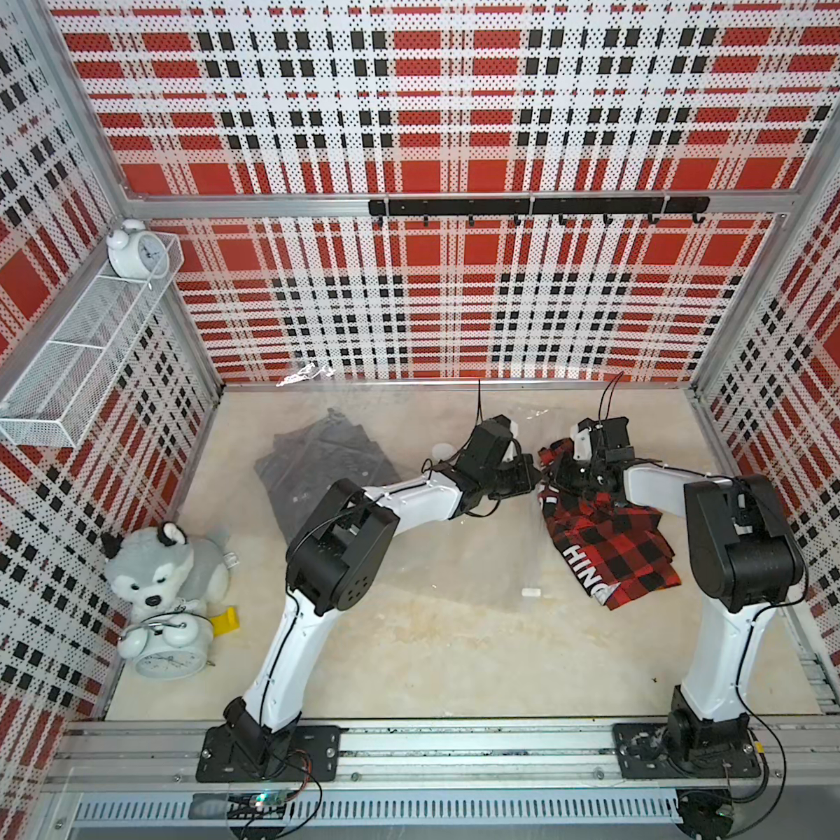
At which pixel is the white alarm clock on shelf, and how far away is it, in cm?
(134, 252), 81.0 cm
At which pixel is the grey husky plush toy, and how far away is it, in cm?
(160, 569), 73.9 cm
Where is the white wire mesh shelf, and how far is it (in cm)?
(54, 402), 69.4 cm
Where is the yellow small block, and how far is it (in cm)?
(227, 622), 85.0 cm
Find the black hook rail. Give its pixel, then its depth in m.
(606, 207), 0.893 m
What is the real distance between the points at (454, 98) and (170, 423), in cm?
83.5
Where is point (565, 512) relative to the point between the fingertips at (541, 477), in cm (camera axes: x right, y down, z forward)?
4.7, 6.7, 0.2
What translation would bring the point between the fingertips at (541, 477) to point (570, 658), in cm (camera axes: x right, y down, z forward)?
2.0, 28.5, -13.7
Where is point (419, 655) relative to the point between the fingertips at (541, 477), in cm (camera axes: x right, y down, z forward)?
-22.8, 28.2, -13.5
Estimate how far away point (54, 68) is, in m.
0.739
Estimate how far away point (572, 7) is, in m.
0.716
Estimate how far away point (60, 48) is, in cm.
73.6
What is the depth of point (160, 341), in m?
1.059
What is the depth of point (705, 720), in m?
0.637
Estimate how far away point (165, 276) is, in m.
0.865
